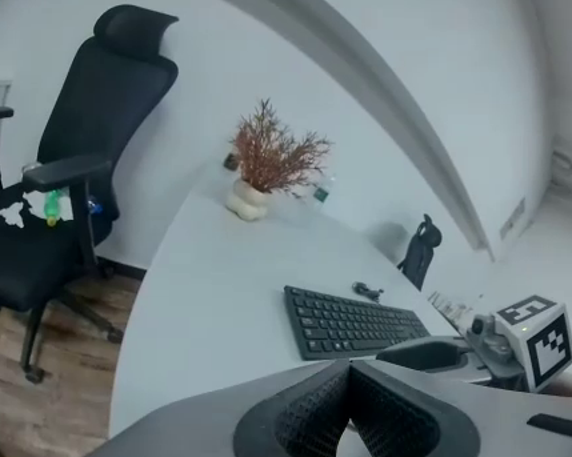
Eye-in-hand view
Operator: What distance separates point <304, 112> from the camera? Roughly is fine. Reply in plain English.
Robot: Roughly 86 centimetres.
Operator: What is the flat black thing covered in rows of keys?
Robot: It is a computer keyboard.
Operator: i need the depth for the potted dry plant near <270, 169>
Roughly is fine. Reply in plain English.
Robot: Approximately 48 centimetres.
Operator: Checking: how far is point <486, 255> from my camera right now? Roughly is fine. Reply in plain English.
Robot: Looks like 186 centimetres.
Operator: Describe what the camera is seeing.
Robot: A wide-angle view shows a white desk with a keyboard and a vase of reddish-brown dried stems, with a black office chair on a wooden floor to the left and dark gripper fingers at the bottom.
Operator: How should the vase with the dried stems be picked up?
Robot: Grip it gently by its pale base, since the dry stems could snap easily.
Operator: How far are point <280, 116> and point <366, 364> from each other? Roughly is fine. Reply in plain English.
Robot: Around 95 centimetres, point to point.
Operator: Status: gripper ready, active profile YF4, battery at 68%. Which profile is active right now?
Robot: Profile YF4.
